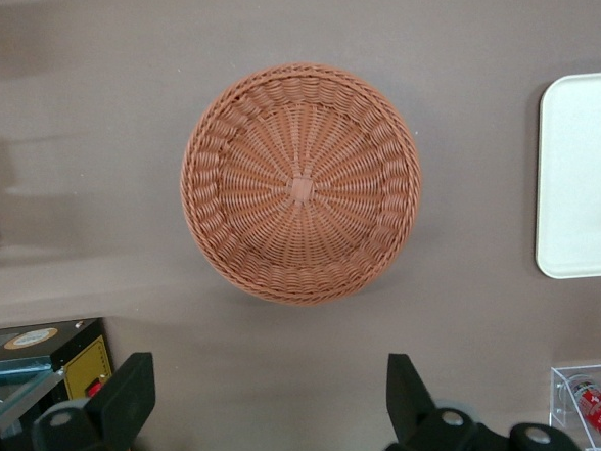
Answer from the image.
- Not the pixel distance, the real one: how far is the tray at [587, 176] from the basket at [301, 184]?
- 37.8 centimetres or so.
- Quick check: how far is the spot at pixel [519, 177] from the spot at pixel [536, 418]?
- Approximately 36.3 centimetres.
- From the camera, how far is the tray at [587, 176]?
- Somewhere near 51.9 centimetres.
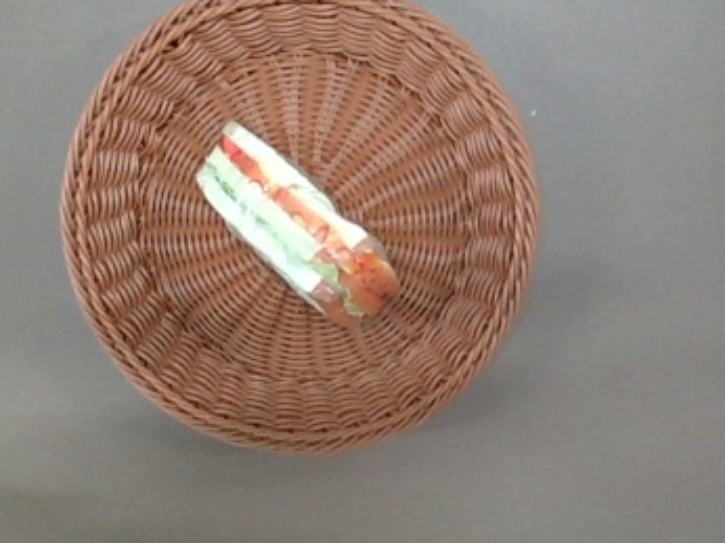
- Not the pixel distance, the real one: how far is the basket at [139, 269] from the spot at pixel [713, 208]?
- 39.0 centimetres or so.
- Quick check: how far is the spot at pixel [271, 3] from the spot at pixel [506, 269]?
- Approximately 21.3 centimetres.
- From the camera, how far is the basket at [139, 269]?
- Somewhere near 54.5 centimetres.
